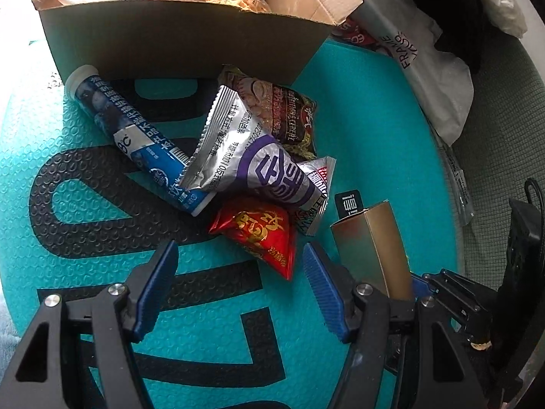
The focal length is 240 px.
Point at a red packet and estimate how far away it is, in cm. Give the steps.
Pixel: (262, 233)
Edge pixels: (249, 252), (277, 206)
Size in the image = √((277 − 249)² + (252 − 206)²) = 54 px
Actual size ≈ 3.5 cm
Depth = focal length × actual size / size in the image = 240 × 3.5 / 54 = 15.6 cm
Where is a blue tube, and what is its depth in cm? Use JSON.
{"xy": [136, 137], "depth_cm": 13.9}
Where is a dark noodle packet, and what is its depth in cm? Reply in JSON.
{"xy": [278, 110], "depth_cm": 17.7}
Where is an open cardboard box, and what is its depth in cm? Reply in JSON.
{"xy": [178, 33], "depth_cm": 13.8}
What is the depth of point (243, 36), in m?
0.151
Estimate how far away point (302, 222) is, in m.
0.168
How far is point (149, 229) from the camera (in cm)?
15.2
